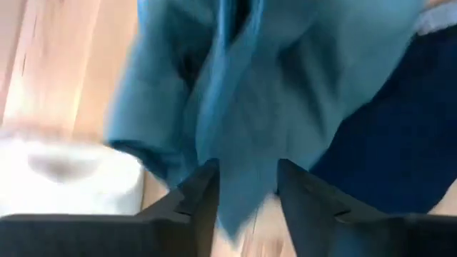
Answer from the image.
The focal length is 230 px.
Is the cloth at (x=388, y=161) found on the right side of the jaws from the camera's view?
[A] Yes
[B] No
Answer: [A] Yes
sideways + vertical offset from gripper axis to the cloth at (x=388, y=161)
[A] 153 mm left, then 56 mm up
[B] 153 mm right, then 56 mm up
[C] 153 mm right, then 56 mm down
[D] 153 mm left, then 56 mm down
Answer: [C] 153 mm right, then 56 mm down
